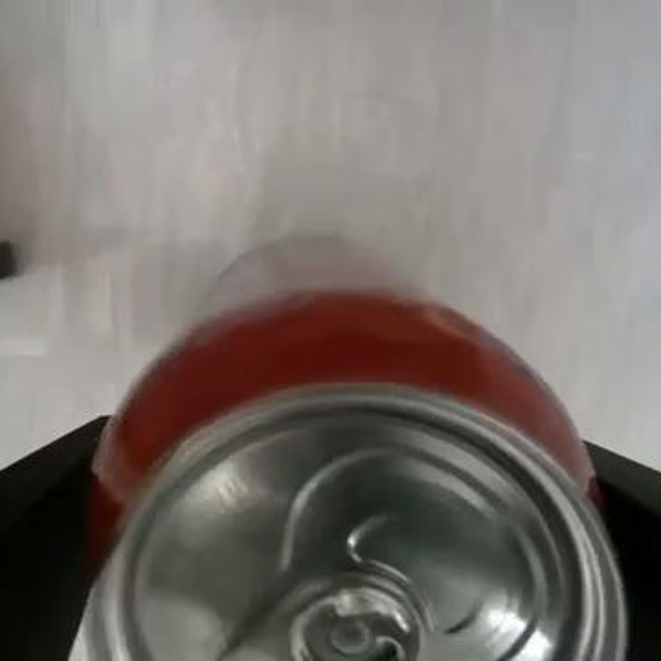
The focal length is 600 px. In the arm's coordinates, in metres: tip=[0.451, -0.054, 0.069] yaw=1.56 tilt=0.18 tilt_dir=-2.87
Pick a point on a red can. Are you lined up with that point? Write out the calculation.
Red can: pixel (314, 320)
Spot straight below the gripper: (303, 440)
Error right in the picture ≈ 0.000 m
Error up in the picture ≈ 0.027 m
Picture right, in the arm's axes = (cos(yaw), sin(yaw)) = (cos(1.56), sin(1.56)) = (0.011, 1.000)
Picture up, in the arm's axes = (-sin(yaw), cos(yaw)) = (-1.000, 0.011)
Move = error right * picture right + error up * picture up = 0.000 * (0.011, 1.000) + 0.027 * (-1.000, 0.011) = (-0.027, 0.000) m
Goal = tip + move = (0.451, -0.054) + (-0.027, 0.000) = (0.424, -0.054) m
Distance to move = sqrt((-0.027)^2 + 0.000^2) = 0.027 m
Lined up (within 0.02 m)? 0.027 >= 0.02, so no
